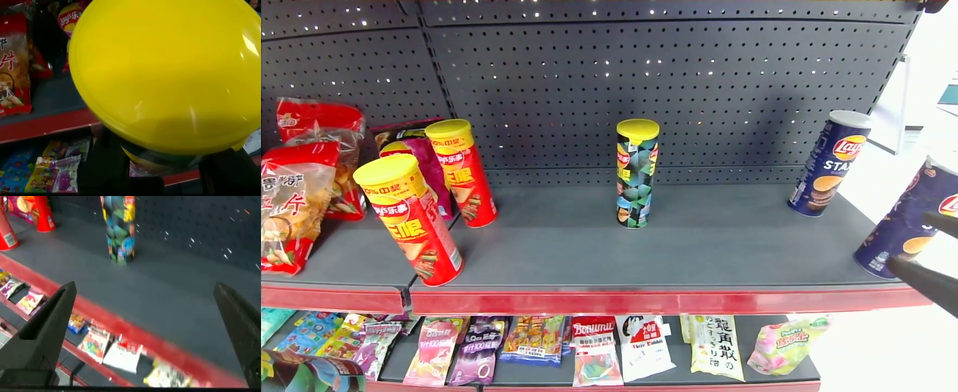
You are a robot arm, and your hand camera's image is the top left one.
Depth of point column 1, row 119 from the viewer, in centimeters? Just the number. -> 42.4
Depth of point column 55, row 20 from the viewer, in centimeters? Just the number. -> 52.1
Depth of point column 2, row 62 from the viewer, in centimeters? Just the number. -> 44.9
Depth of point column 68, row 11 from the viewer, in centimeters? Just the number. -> 48.4
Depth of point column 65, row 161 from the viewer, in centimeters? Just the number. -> 74.7
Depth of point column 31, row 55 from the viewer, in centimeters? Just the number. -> 52.3
